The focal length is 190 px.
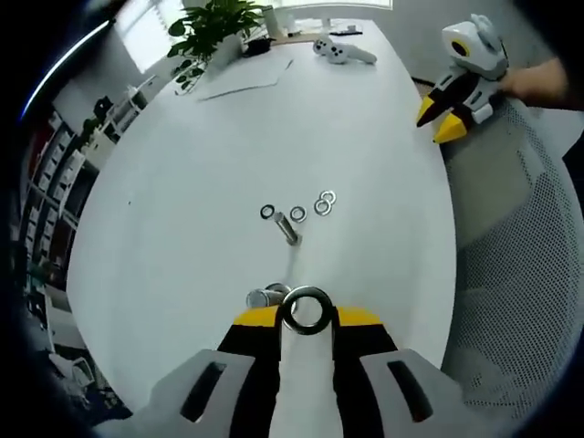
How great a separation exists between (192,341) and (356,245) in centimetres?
23.5

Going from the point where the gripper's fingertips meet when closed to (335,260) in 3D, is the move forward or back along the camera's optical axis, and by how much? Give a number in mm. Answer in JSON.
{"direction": "forward", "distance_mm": 71}

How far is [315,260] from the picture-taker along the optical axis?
199mm

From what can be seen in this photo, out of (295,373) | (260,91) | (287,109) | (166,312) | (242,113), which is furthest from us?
(260,91)

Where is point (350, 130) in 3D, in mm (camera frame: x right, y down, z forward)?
(73, -138, 262)

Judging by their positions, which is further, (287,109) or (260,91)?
(260,91)

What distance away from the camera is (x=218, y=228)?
234 mm

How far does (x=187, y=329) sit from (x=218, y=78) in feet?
2.339

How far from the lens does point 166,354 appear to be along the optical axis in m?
0.173

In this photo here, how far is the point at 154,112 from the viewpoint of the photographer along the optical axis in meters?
0.517

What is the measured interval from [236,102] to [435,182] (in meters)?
0.423

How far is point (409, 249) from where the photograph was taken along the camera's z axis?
0.607ft

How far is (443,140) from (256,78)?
0.473m

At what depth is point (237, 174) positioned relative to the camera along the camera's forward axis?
0.864 feet

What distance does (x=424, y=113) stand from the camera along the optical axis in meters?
0.193

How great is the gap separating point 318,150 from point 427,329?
0.263 meters

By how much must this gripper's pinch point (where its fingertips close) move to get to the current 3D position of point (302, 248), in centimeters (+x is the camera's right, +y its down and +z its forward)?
(0.2, -2.2, 8.2)

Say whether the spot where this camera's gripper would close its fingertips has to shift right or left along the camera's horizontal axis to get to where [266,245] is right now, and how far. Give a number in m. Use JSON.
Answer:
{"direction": "left", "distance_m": 0.038}

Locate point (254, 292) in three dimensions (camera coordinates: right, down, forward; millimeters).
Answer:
(-35, 51, 129)

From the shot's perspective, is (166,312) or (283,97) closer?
(166,312)

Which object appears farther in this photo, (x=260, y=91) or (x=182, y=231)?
(x=260, y=91)

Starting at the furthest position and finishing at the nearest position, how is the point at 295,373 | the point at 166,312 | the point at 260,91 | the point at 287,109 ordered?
the point at 260,91, the point at 287,109, the point at 166,312, the point at 295,373

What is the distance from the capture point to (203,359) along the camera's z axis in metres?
0.050

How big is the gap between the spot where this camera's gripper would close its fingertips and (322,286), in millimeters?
68

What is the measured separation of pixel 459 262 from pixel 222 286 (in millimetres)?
283

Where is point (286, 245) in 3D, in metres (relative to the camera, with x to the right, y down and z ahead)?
(-0.017, 0.025, 0.211)

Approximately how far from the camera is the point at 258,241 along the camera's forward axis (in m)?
0.218
